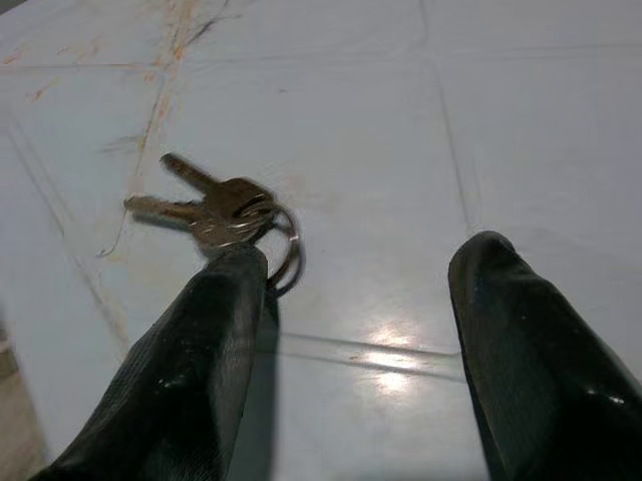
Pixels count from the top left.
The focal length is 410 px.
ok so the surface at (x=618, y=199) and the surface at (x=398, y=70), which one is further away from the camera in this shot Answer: surface at (x=398, y=70)
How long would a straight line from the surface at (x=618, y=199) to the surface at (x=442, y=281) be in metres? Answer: 0.055
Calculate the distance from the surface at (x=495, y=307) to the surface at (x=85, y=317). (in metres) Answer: 0.106
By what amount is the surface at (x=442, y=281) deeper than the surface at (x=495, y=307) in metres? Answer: 0.023
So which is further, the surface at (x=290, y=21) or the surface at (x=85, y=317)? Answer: surface at (x=290, y=21)
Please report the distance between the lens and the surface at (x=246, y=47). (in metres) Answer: 0.167
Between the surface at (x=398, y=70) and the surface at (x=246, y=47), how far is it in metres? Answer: 0.065
